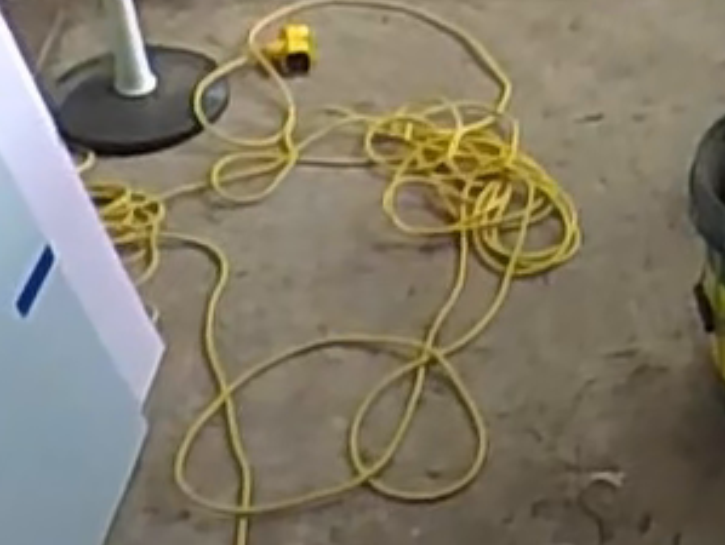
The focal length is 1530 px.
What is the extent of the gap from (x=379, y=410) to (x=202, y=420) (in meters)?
0.215

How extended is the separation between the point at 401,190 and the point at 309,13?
530 mm

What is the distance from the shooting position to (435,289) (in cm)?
207.4

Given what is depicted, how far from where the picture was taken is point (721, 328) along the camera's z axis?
169.1 cm

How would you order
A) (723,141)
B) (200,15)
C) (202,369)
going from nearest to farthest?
(723,141) → (202,369) → (200,15)

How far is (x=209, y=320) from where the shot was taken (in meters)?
2.064

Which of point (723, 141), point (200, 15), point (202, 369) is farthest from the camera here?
point (200, 15)

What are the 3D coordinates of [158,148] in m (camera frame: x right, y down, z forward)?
(-0.300, -0.183, 2.330)

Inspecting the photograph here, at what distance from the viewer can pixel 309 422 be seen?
6.002 ft

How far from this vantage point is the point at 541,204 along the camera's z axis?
7.044 ft

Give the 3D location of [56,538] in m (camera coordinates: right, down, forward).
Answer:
(-0.315, 0.277, 1.614)

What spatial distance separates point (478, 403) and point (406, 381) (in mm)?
96

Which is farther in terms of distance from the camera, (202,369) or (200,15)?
(200,15)

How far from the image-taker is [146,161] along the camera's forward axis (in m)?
2.298

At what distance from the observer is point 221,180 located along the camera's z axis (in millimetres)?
2288

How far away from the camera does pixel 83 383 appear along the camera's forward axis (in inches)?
67.50

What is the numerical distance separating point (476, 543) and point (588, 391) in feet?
0.955

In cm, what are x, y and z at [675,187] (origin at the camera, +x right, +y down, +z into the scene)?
(44.3, -12.1, 214.5)

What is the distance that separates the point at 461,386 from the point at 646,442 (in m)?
0.239

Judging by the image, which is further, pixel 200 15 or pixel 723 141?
pixel 200 15

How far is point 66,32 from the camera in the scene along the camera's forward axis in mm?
2653
